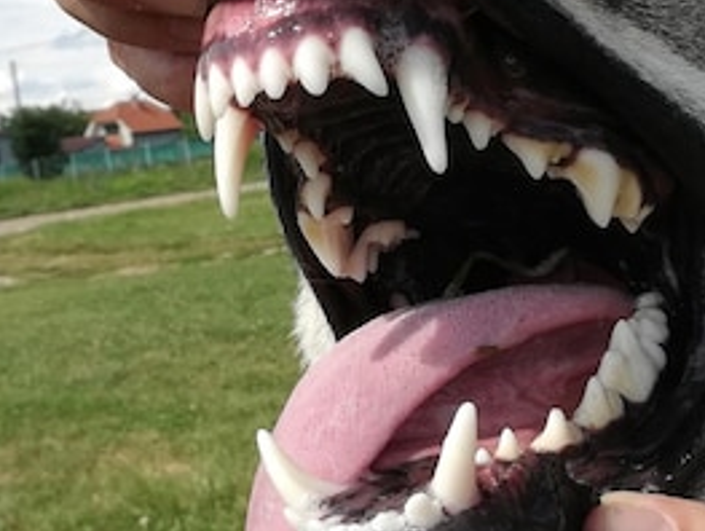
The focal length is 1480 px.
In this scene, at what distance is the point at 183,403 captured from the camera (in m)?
9.79

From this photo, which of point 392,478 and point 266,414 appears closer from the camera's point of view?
point 392,478

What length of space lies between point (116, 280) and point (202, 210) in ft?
41.3

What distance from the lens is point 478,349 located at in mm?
1935

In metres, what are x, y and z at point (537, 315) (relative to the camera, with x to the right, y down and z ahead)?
(0.24, 0.07, 1.98)

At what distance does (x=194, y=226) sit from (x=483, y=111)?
26.8 meters

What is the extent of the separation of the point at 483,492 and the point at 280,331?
10.9 m

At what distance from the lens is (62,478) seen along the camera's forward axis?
8.13m

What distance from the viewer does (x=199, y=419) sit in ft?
30.3

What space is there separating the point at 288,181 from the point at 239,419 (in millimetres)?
7087

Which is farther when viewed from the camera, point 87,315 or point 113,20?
point 87,315

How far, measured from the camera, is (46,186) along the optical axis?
45.7m

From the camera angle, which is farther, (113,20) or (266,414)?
(266,414)

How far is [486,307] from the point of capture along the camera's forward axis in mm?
2003

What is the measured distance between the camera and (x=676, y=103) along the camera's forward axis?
71.6 inches

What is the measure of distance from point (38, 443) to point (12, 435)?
473 mm

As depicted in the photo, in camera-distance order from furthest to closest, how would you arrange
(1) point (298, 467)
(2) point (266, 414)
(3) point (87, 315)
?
(3) point (87, 315), (2) point (266, 414), (1) point (298, 467)

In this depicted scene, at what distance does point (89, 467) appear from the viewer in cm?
832

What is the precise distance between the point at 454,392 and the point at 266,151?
0.44 meters

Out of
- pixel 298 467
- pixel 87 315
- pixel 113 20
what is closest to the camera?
pixel 298 467

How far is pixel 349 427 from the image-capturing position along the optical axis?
186cm

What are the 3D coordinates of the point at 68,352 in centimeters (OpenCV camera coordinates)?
(-253, 78, 1304)

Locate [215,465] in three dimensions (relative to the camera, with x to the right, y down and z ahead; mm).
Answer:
(-732, 1067, 7889)
